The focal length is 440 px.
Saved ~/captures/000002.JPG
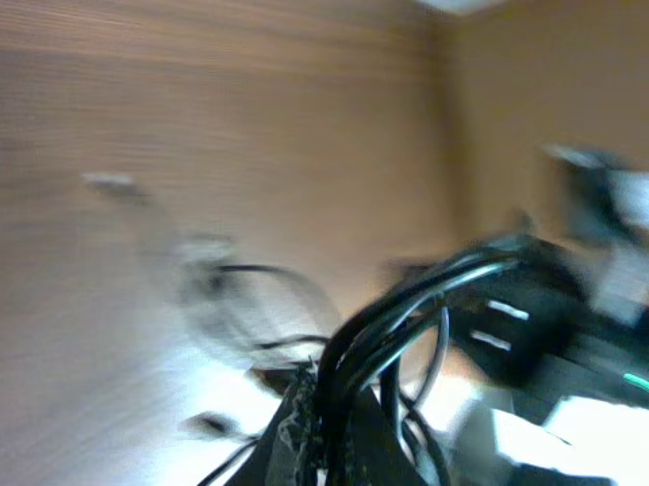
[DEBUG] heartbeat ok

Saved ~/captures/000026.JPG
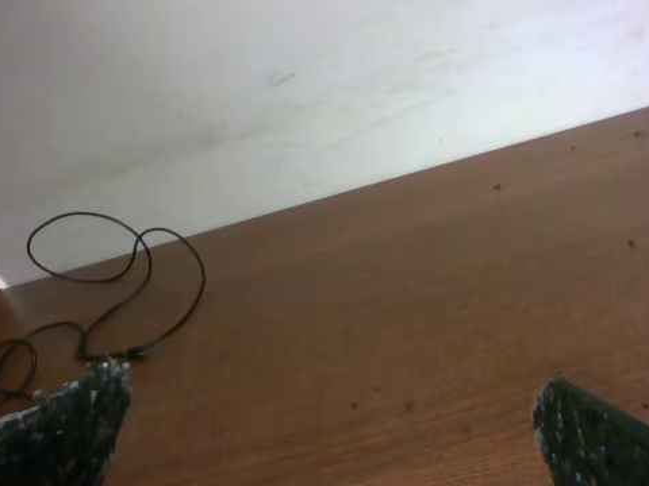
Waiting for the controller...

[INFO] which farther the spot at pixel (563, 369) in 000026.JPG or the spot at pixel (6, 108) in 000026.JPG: spot at pixel (6, 108) in 000026.JPG
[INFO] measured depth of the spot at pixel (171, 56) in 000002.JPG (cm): 36.3
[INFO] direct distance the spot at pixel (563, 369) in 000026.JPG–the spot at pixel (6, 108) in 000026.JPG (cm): 68.4
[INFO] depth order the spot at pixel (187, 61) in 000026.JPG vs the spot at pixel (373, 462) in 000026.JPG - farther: spot at pixel (187, 61) in 000026.JPG
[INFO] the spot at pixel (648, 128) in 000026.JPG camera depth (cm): 52.3
